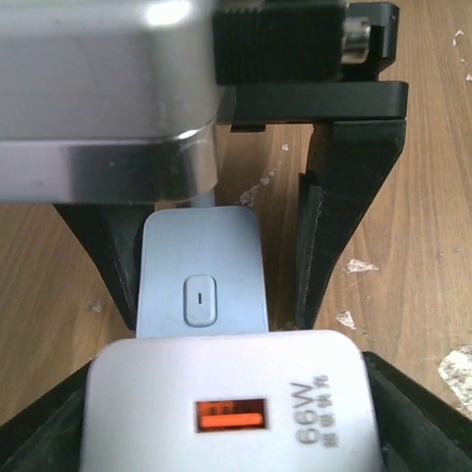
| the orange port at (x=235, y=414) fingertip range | 0.024m |
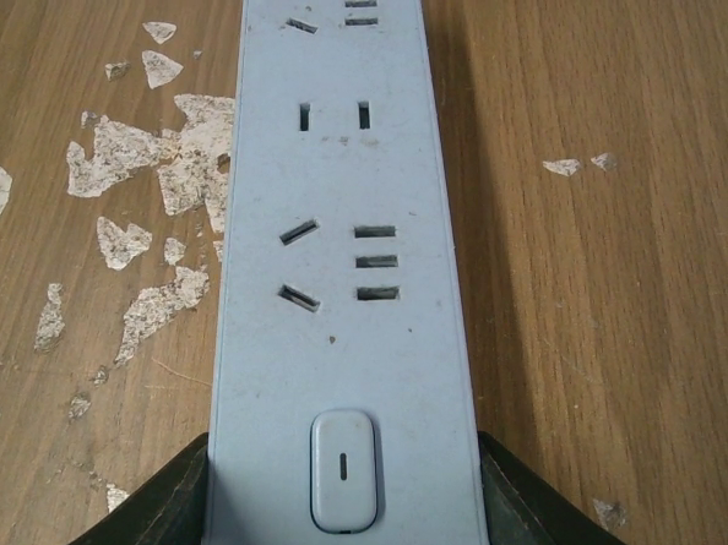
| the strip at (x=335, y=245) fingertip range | 0.043m |
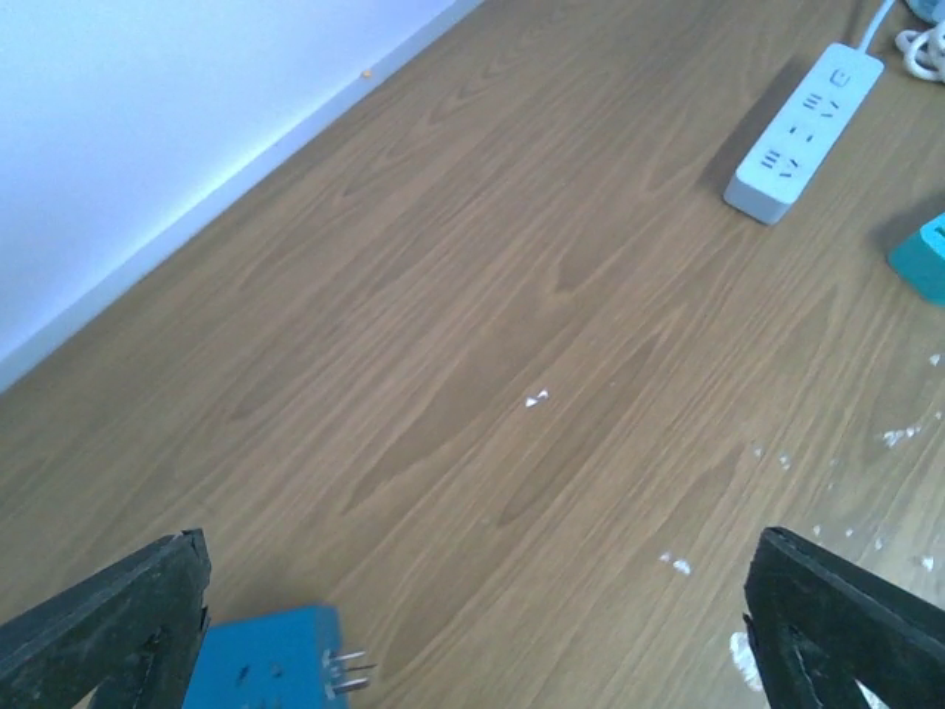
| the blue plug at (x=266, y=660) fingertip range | 0.196m |
